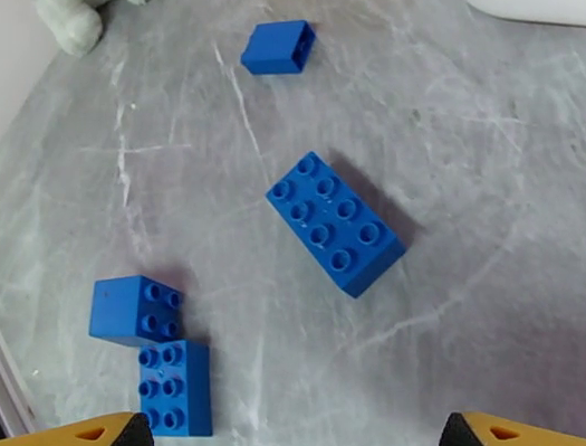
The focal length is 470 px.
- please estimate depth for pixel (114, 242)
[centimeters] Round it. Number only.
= 30
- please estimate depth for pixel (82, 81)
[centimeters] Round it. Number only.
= 41
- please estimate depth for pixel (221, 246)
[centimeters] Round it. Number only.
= 25
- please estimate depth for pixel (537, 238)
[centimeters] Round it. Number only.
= 18
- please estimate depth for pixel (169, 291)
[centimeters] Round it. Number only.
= 25
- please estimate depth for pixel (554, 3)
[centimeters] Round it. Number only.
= 18
